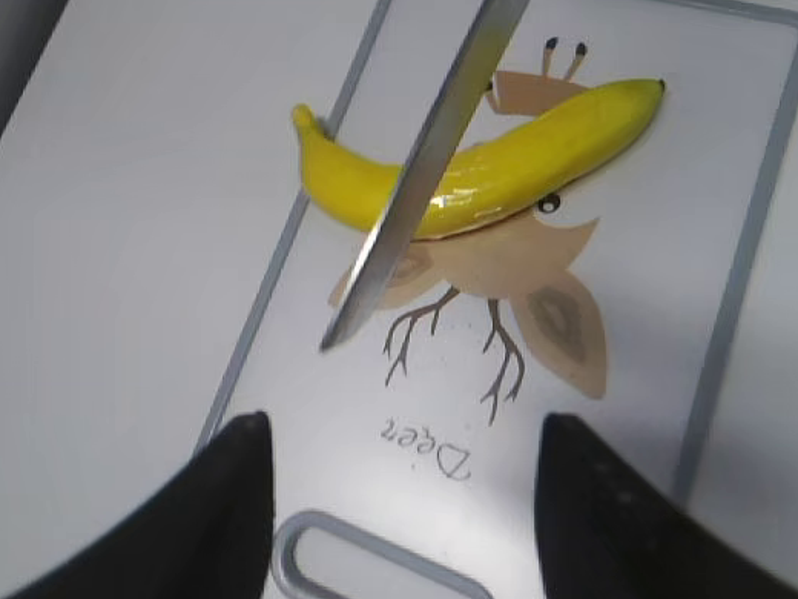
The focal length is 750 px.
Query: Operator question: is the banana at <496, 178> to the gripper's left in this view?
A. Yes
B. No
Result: B
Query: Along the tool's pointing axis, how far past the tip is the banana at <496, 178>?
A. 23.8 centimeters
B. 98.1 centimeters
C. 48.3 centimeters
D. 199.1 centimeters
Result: A
